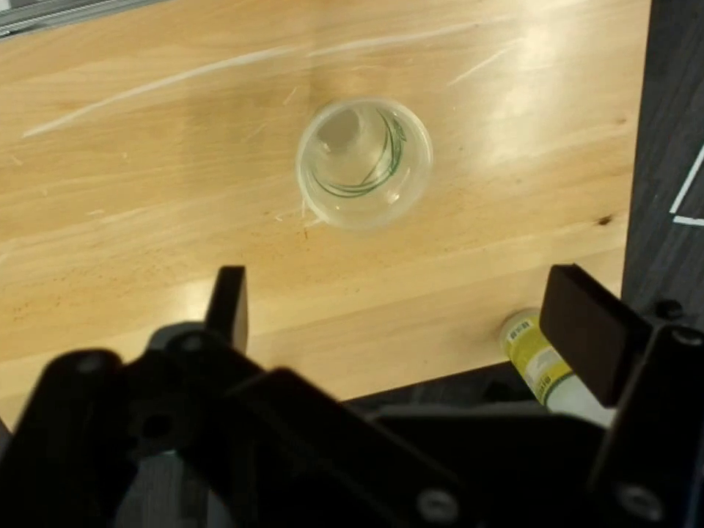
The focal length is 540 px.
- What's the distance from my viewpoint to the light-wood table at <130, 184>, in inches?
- around 18.7 inches
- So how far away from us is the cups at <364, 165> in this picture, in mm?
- around 503 millimetres
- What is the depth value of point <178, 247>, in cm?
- around 51.2 centimetres
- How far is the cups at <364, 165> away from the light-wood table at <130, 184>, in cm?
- around 21.5 centimetres
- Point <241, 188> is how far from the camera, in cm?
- around 49.4 centimetres
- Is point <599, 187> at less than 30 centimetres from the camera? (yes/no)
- no
